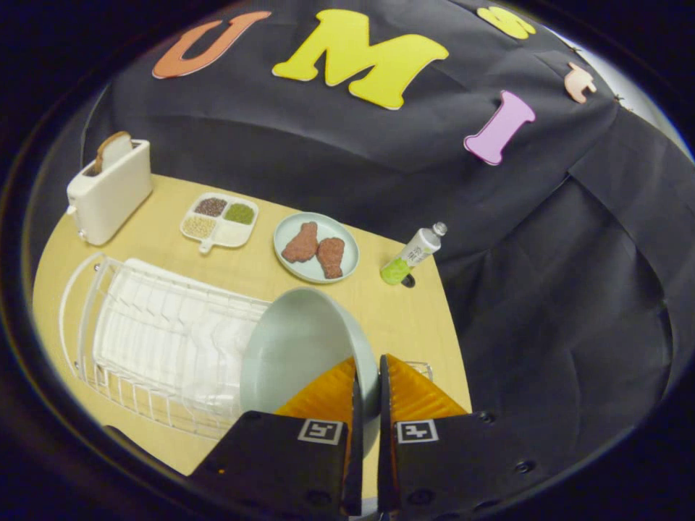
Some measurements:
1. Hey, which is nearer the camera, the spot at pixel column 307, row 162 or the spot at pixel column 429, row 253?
the spot at pixel column 429, row 253
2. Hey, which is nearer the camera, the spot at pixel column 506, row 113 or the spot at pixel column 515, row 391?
the spot at pixel column 506, row 113
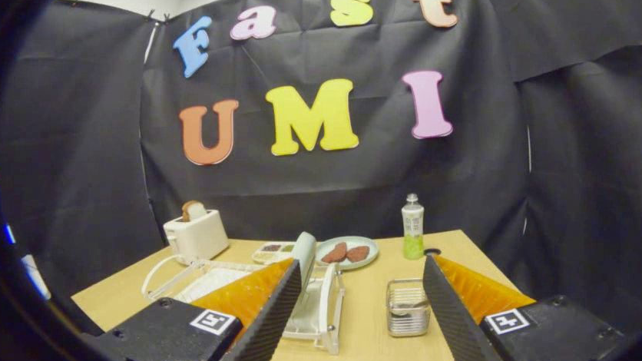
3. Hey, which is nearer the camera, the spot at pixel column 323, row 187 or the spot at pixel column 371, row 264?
the spot at pixel column 371, row 264
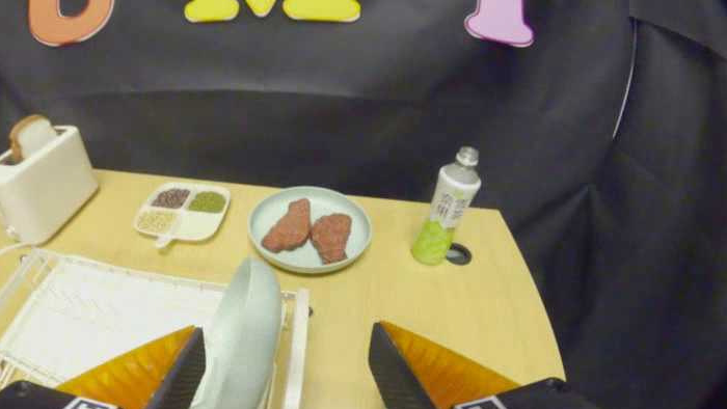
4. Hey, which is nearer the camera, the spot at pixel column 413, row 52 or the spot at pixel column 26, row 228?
the spot at pixel column 26, row 228
